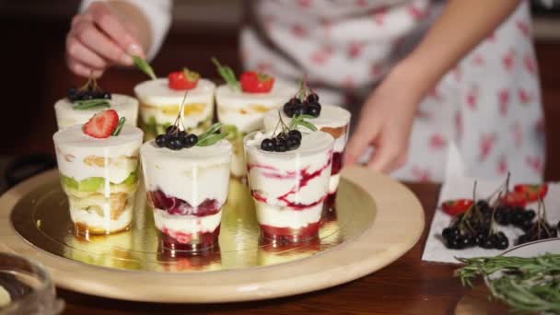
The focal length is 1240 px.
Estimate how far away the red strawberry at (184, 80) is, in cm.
131.5
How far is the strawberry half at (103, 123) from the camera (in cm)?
110.4
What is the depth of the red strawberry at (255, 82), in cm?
131.0
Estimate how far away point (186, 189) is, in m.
1.080
